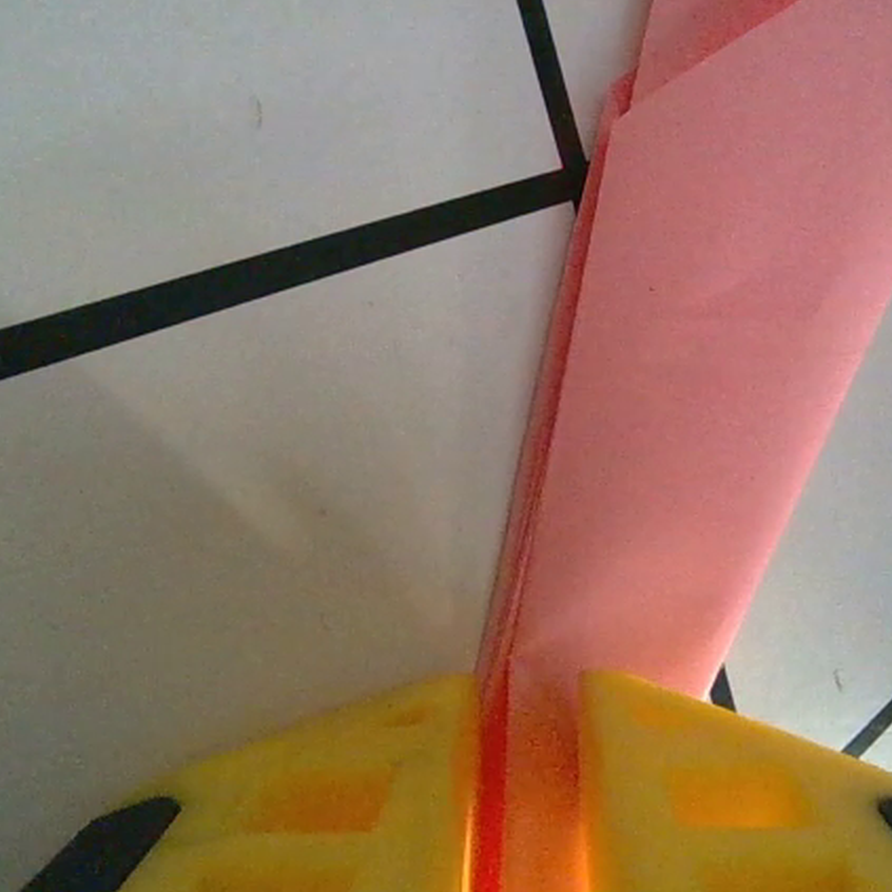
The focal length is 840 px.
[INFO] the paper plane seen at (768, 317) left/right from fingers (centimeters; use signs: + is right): 3.2
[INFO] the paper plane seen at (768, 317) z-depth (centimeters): 11.0
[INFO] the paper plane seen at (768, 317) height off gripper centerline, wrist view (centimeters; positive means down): -3.4
